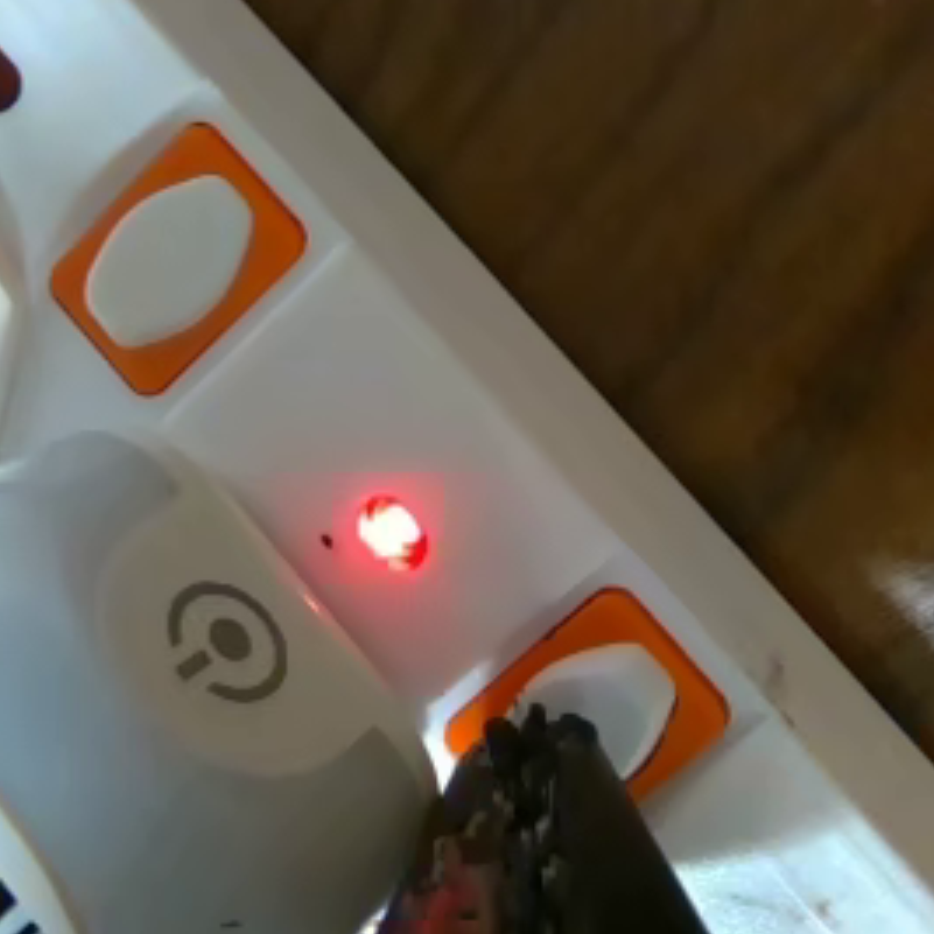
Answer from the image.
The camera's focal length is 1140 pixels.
Q1. Could a parallel gripper set to 4 cm close around the orange switch at [194, 243]?
A1. yep

